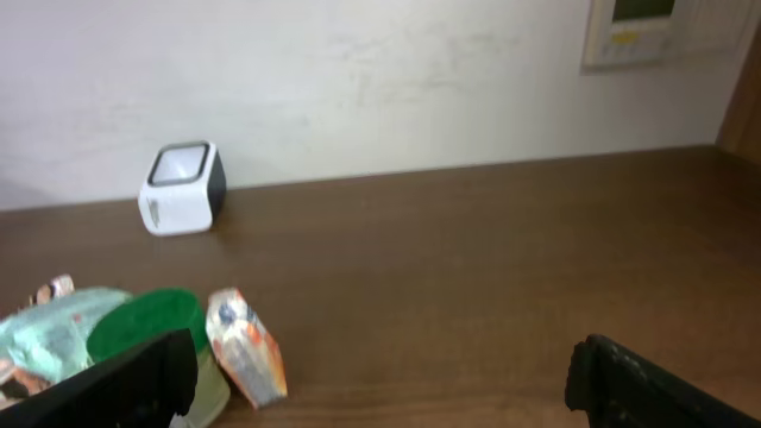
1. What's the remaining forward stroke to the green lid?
13.2 centimeters
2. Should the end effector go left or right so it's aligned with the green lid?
left
